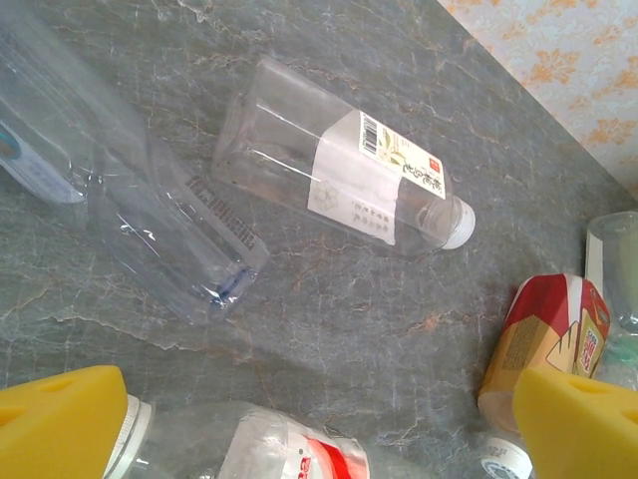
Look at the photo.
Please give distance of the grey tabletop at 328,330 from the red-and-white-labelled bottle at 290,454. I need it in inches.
Straight line: 3.9 inches.
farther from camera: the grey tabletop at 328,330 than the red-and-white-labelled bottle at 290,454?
Yes
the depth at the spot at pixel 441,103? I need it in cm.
Somewhere near 38.2 centimeters.
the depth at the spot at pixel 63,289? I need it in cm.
About 18.1 centimeters.
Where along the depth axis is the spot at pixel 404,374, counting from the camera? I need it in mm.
283 millimeters or so.
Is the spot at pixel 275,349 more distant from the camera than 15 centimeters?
Yes
